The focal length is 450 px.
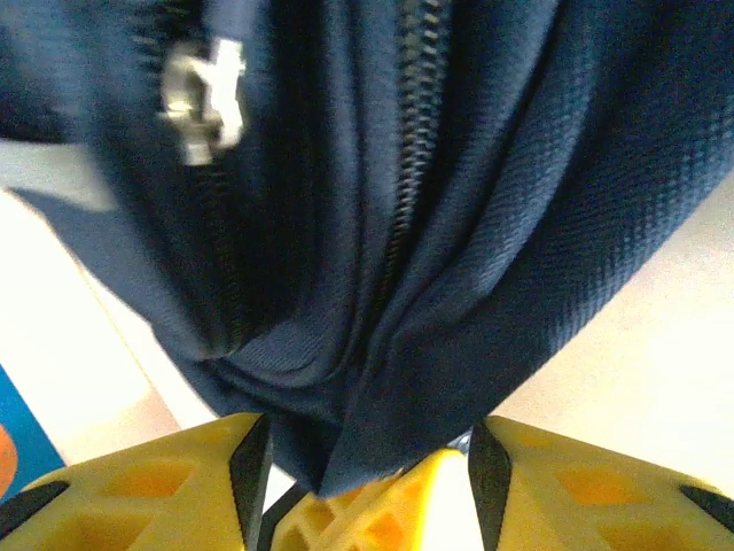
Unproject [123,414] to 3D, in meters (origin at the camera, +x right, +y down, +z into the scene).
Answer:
(-0.336, 0.198, 0.624)

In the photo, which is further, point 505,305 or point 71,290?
point 71,290

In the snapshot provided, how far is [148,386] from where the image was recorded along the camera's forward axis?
2.145ft

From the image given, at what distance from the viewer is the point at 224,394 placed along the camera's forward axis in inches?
5.80

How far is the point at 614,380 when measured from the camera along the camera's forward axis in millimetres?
145

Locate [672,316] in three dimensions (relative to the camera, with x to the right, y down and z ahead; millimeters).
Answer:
(87, 12, 125)

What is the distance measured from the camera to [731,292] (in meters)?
0.113

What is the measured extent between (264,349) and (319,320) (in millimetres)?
26

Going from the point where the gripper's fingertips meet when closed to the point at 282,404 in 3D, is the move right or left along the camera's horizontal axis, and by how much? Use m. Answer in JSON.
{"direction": "left", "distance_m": 0.025}

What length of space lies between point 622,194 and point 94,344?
718mm

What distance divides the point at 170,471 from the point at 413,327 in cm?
4.9

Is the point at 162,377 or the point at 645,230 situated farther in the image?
the point at 162,377

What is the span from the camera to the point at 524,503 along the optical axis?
2.55 inches

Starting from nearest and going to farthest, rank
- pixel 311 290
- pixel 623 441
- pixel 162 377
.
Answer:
1. pixel 311 290
2. pixel 623 441
3. pixel 162 377

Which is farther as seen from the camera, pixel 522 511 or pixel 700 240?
pixel 700 240

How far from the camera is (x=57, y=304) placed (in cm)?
62.7

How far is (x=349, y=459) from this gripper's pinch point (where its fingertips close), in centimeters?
2.0

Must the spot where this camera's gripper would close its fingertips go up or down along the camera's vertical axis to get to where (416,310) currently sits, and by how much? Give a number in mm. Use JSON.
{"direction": "up", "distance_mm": 27}

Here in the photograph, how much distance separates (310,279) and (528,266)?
45 millimetres

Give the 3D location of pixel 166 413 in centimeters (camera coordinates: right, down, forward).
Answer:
(-28.8, 20.6, 65.6)

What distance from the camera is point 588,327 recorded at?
14.4cm

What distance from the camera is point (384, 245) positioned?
0.267 ft

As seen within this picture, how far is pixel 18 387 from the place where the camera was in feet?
1.879

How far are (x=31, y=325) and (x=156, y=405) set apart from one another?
198 millimetres

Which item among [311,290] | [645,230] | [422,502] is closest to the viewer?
[645,230]

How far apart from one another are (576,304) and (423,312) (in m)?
0.027

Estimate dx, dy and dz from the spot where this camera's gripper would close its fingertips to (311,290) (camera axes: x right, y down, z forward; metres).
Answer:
(-0.013, -0.030, 0.004)
